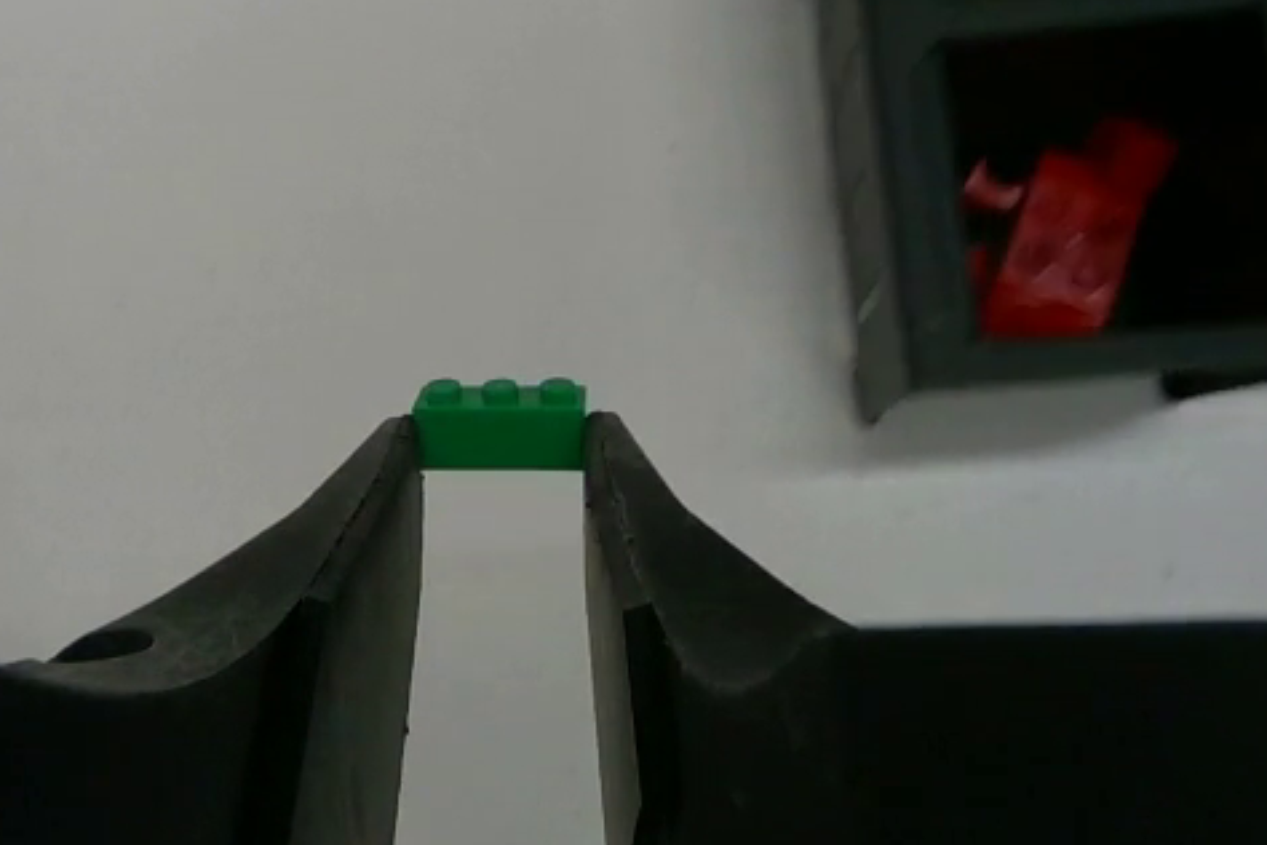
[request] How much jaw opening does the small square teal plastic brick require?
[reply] 1.2 cm
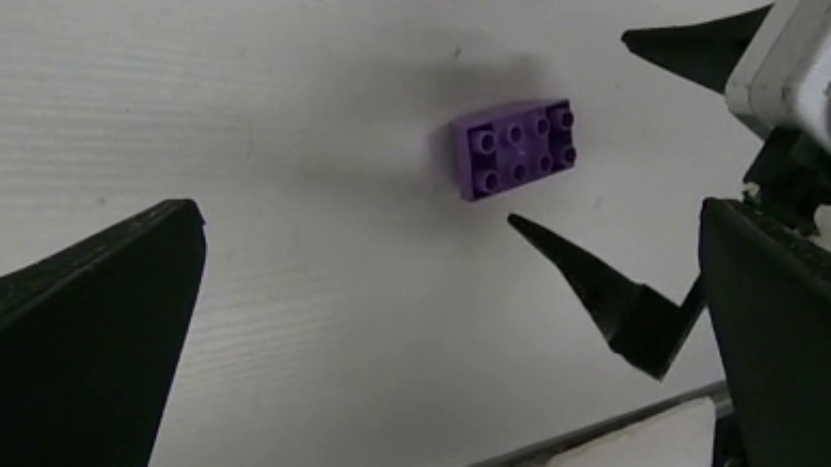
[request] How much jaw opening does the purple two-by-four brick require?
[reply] 3.3 cm
